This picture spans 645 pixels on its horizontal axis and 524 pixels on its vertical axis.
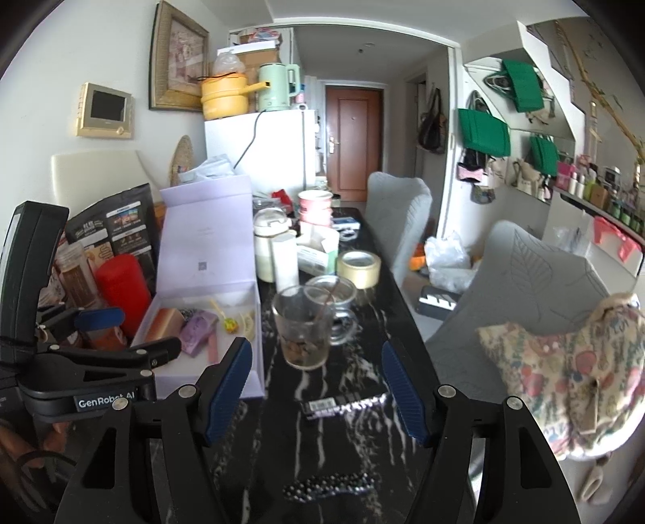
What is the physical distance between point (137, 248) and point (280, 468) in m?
0.498

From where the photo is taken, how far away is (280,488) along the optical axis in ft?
0.675

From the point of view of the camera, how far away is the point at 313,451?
0.250 m

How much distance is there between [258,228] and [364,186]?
3667 mm

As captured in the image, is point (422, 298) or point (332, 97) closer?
point (422, 298)

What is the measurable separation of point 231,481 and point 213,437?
25.0 cm

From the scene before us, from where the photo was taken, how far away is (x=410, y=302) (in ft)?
5.364

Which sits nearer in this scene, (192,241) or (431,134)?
(192,241)

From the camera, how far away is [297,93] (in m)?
0.904

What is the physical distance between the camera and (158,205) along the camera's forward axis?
0.651 meters

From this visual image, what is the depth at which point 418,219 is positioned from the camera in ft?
1.897

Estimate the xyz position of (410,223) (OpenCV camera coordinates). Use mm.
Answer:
(237, -132, 589)

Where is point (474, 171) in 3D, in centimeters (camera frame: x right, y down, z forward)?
(115.9, -76.2, 144.3)

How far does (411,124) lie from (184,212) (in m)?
3.020

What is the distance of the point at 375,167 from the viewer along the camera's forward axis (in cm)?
362.7

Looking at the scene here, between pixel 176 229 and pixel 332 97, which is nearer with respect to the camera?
pixel 176 229

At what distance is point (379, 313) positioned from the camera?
1.578 feet

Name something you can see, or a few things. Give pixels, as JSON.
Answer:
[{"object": "glass cup", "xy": [306, 330]}]
